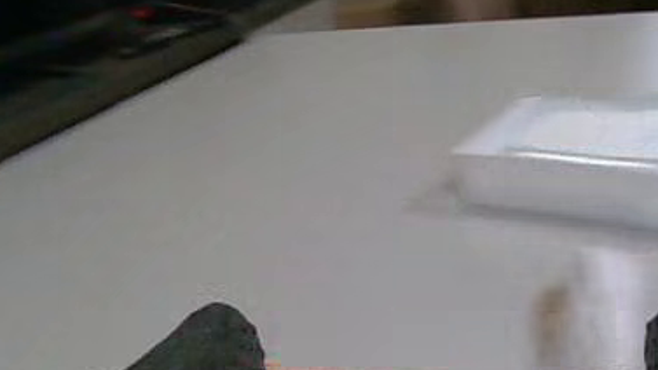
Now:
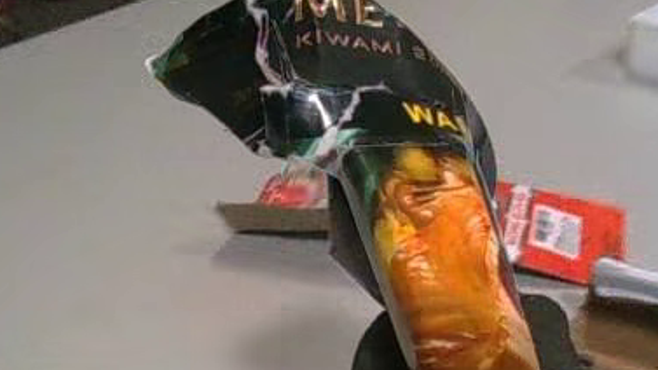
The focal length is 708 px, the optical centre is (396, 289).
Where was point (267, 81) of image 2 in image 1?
moved
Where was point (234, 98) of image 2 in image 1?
moved
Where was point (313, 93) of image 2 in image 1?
out of view
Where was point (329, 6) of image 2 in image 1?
moved
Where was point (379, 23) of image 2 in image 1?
moved
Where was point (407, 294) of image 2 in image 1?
moved
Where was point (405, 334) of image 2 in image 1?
on the gripper
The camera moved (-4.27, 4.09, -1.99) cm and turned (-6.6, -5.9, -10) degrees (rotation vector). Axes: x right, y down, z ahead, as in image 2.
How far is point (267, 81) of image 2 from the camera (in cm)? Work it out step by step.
Match in image 1: it moved, so can't triangulate
Depth by eye ≈ 7.6 cm
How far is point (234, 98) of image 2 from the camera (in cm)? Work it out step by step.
Match in image 1: it moved, so can't triangulate
Depth by eye ≈ 7.8 cm
